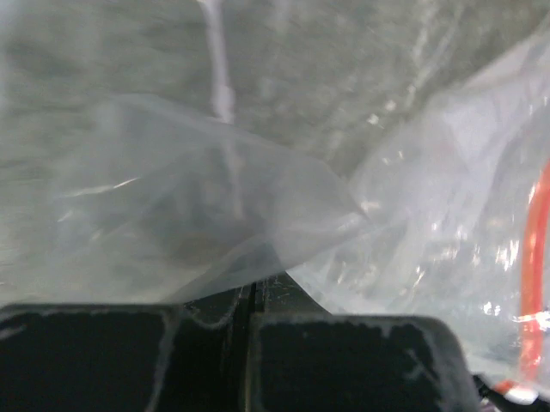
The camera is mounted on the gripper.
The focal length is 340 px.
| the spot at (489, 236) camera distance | 26.7 cm |
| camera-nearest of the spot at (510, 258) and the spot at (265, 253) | the spot at (265, 253) |
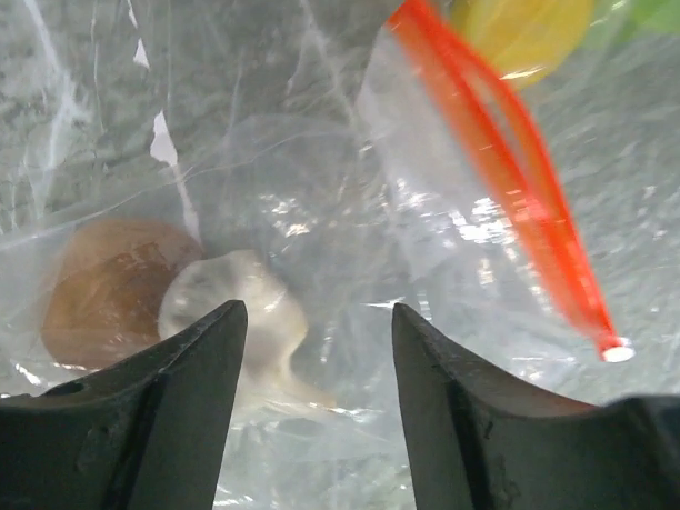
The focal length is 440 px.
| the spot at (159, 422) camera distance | 8.9 cm |
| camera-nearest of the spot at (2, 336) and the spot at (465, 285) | the spot at (2, 336) |
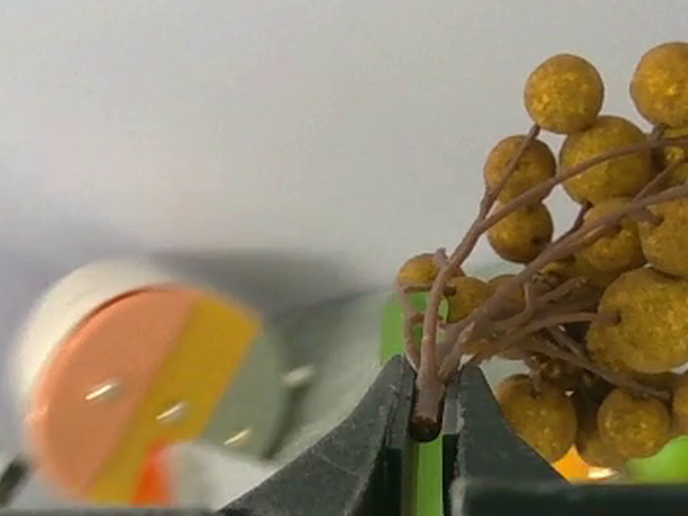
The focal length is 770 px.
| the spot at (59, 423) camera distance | 71.2 cm |
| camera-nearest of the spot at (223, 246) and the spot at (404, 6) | the spot at (404, 6) |
